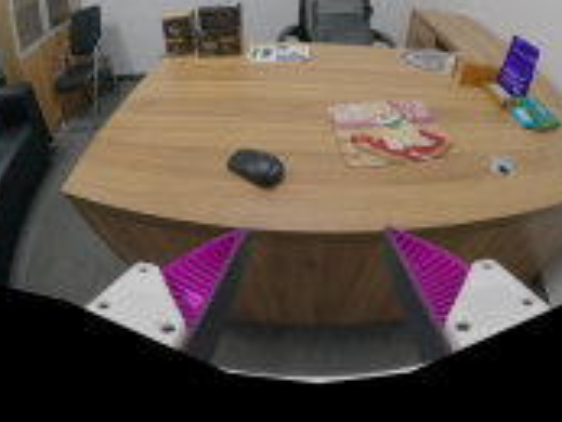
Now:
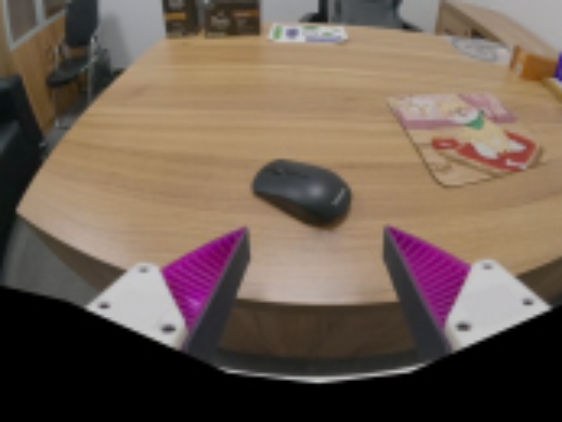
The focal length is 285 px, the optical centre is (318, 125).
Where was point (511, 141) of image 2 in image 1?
[422, 137]
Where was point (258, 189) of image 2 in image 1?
[230, 165]
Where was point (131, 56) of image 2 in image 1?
[132, 63]
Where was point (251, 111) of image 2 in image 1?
[230, 118]
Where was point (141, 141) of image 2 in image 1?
[156, 138]
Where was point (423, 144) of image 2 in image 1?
[344, 139]
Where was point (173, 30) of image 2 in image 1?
[173, 51]
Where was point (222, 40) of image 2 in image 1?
[211, 60]
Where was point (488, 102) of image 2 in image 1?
[414, 107]
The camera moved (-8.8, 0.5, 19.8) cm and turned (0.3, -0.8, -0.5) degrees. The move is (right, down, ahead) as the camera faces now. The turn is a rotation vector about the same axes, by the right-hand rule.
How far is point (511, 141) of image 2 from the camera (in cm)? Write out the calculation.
In image 1: (422, 137)
Lens distortion: too large to triangulate
Depth by eye ≈ 40.1 cm
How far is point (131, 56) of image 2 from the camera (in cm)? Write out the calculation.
In image 1: (132, 63)
Lens distortion: too large to triangulate
Depth by eye ≈ 195.6 cm
